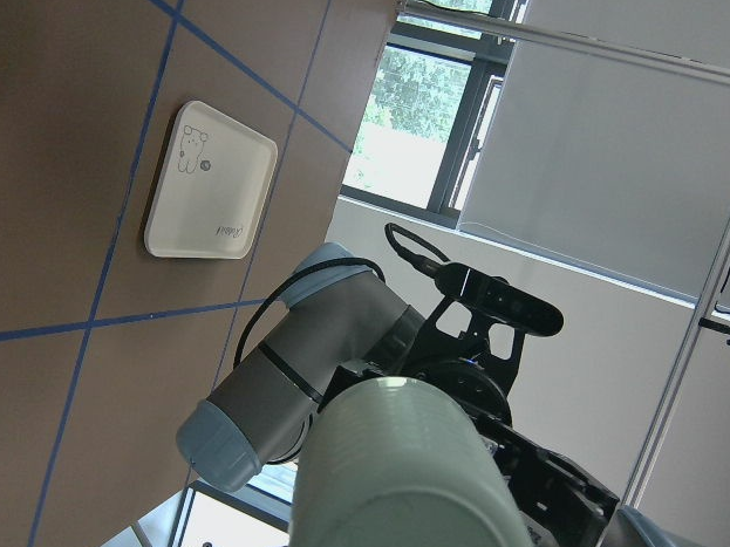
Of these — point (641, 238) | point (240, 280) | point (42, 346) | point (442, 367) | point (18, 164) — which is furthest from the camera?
point (641, 238)

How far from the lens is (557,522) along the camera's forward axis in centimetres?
25.9

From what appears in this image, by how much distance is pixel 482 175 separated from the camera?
8.148 ft

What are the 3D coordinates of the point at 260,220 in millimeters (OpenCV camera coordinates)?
(-201, -102, 1048)

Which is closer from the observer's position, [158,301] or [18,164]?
[18,164]

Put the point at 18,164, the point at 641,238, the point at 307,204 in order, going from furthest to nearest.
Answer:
the point at 641,238, the point at 307,204, the point at 18,164

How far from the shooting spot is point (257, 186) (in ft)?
3.24

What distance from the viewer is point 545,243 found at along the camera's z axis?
2.42m

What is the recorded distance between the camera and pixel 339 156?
1334mm

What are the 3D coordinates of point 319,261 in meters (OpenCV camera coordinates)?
(-0.041, -0.010, 0.485)

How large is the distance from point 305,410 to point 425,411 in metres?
0.32

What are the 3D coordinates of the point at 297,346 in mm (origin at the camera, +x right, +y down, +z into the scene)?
(-58, 62, 463)

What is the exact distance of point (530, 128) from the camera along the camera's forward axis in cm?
241.6

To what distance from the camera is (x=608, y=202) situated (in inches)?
92.15

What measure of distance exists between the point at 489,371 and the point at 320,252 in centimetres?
19.1

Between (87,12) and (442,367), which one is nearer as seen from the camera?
(442,367)

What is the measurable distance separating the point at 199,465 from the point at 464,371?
0.23 m

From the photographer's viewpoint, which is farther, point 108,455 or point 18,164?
point 108,455

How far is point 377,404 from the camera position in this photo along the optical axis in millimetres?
156

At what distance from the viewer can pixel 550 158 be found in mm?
2397

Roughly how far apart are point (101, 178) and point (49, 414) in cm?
30.2

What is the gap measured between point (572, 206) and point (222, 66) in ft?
6.41

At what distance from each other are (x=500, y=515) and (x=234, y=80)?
804mm
